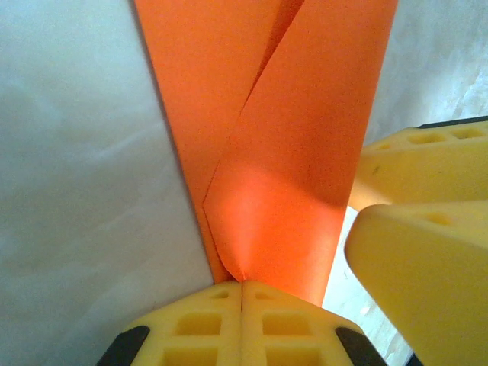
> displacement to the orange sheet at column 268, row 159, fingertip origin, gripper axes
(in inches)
The move is 0.3 inches to the right, 1.7 inches up and 0.3 inches forward.
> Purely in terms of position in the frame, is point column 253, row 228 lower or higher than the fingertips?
Point column 253, row 228 is higher in the frame.
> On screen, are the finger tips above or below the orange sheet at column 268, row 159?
In the camera image, the finger tips are below the orange sheet at column 268, row 159.
